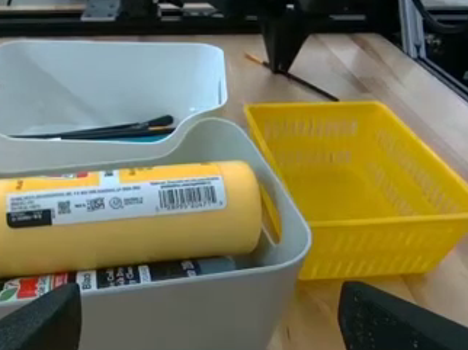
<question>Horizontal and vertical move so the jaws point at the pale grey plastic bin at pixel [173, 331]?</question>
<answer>Shift 0.9 cm to the left and 6.0 cm down.</answer>
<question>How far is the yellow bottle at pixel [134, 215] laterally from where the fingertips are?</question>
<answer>2.7 cm to the left, roughly.</answer>
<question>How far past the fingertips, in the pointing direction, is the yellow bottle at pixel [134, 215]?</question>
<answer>11.1 cm.</answer>
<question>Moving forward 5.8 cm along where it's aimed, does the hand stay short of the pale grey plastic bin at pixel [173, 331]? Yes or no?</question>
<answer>yes</answer>
